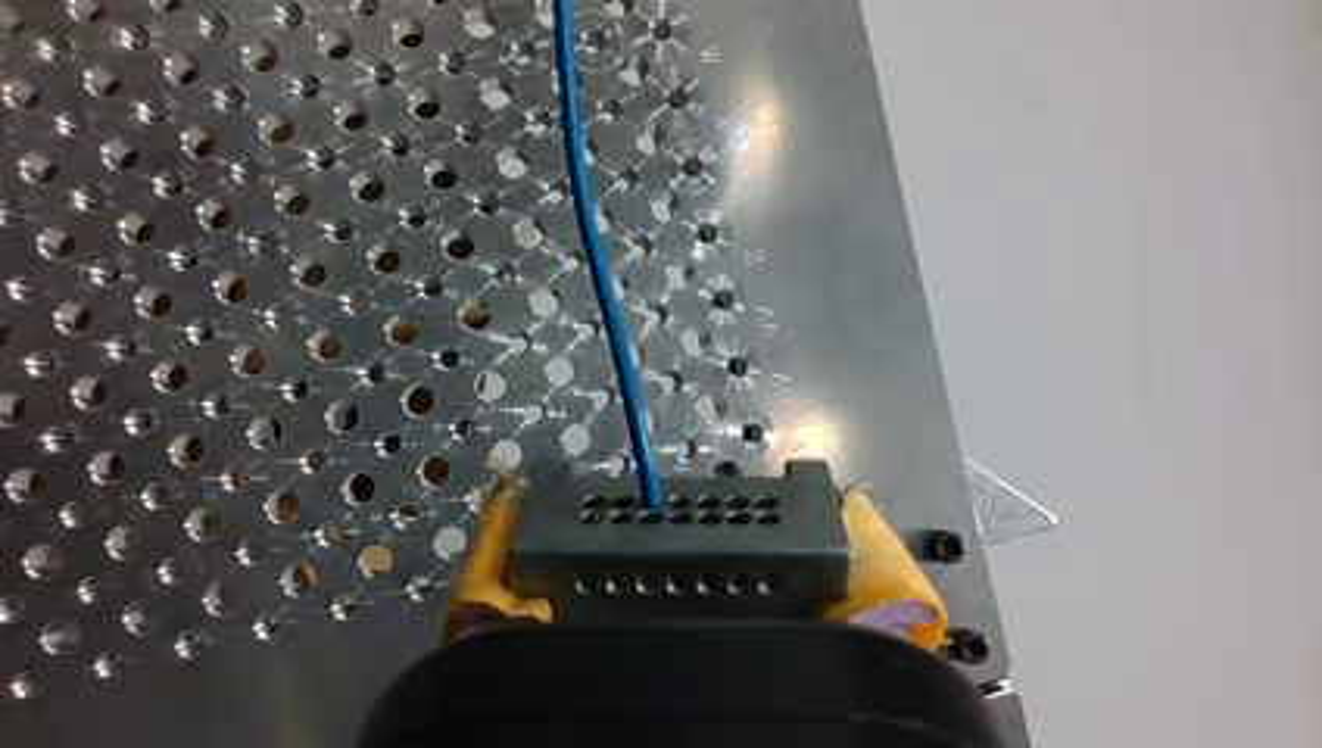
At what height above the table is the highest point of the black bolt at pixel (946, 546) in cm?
2.0 cm
